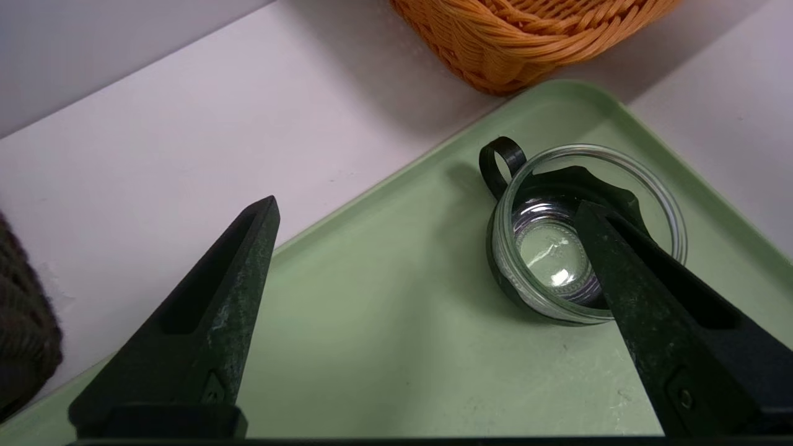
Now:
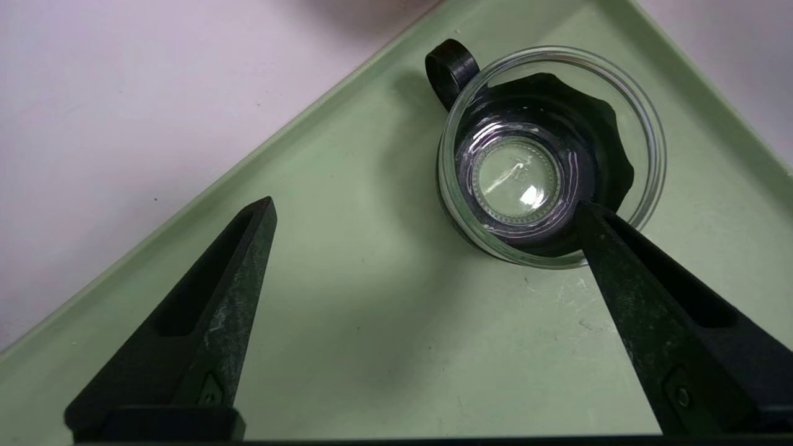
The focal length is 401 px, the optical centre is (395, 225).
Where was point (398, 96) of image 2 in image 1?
[450, 182]
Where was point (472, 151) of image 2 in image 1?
[515, 229]
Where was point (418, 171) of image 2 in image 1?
[466, 244]
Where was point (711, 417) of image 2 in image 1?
on the gripper
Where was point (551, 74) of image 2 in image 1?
[583, 167]
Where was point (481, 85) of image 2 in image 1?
[530, 169]
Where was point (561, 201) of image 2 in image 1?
[594, 276]
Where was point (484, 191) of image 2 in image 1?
[527, 263]
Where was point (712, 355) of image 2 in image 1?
on the gripper
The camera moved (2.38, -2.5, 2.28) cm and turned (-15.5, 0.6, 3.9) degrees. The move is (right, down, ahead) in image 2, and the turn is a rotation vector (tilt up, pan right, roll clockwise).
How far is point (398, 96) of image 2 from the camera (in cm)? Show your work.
In image 1: (450, 182)
Lens distortion: small
Corrected for the turn = (450, 182) rotated by (15.5, -0.6, -3.9) degrees = (442, 62)
Parallax in x = 442 - 398 = 44 px
Pixels from centre = 442 - 395 = 47 px
Depth = (focal length · move right - pixels from centre · move ahead) / parallax = (401 · 2.38 - 47 · 2.28) / 44 = (954.38 - 107.16) / 44 = 847.22 / 44 = 19.3 cm
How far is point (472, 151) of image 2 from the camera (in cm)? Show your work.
In image 1: (515, 229)
Lens distortion: small
Corrected for the turn = (515, 229) rotated by (15.5, -0.6, -3.9) degrees = (511, 110)
Parallax in y = 110 - 151 = -41 px
Pixels from centre = 110 - 225 = -115 px
Depth = (focal length · move down - pixels from centre · move ahead) / parallax = (401 · (-2.5) - (-115) · 2.28) / (-41) = (-1002.5 - (-262.2)) / (-41) = -740.3 / (-41) = 18.1 cm
